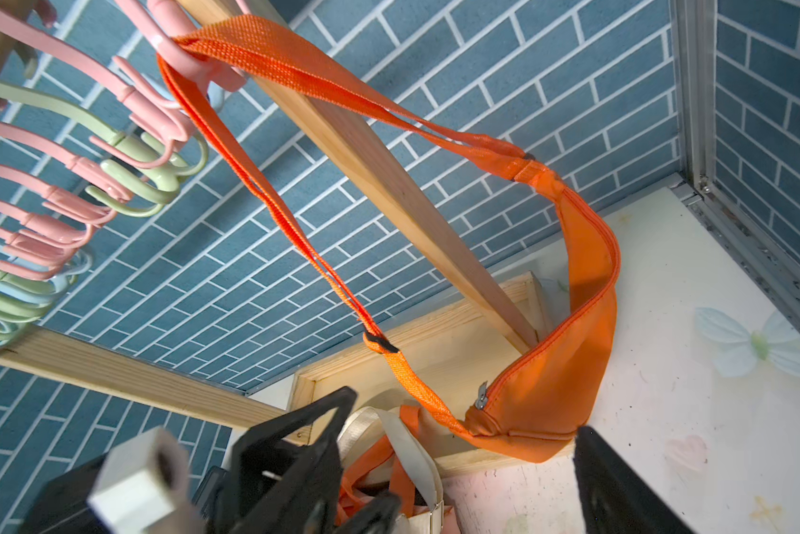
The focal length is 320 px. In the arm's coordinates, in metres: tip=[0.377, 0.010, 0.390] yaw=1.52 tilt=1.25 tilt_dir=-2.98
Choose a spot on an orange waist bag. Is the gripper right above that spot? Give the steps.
Orange waist bag: at (556, 383)
Spot straight below the gripper: (643, 530)
Offset right in the picture ≈ -0.024 m
Offset up in the picture ≈ 0.100 m
Picture right, in the arm's axes = (cos(yaw), sin(yaw)) = (cos(1.52), sin(1.52)) = (0.051, 0.999)
Picture up, in the arm's axes = (-sin(yaw), cos(yaw)) = (-0.999, 0.051)
Move = offset right × picture right + offset up × picture up = -0.024 × (0.051, 0.999) + 0.100 × (-0.999, 0.051) = (-0.101, -0.019) m
Goal = tip + move = (0.377, 0.010) + (-0.101, -0.019) = (0.276, -0.009) m
Distance to move = √((-0.101)² + (-0.019)²) = 0.103 m
Lined up (within 0.02 m)? 0.103 ≥ 0.02, so no
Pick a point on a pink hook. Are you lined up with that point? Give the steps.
Pink hook: at (185, 56)
Spot straight below the gripper: (643, 530)
Offset right in the picture ≈ -0.071 m
Offset up in the picture ≈ 0.128 m
Picture right, in the arm's axes = (cos(yaw), sin(yaw)) = (cos(1.52), sin(1.52)) = (0.051, 0.999)
Picture up, in the arm's axes = (-sin(yaw), cos(yaw)) = (-0.999, 0.051)
Move = offset right × picture right + offset up × picture up = -0.071 × (0.051, 0.999) + 0.128 × (-0.999, 0.051) = (-0.131, -0.064) m
Goal = tip + move = (0.377, 0.010) + (-0.131, -0.064) = (0.246, -0.054) m
Distance to move = √((-0.131)² + (-0.064)²) = 0.146 m
Lined up (within 0.02 m)? 0.146 ≥ 0.02, so no
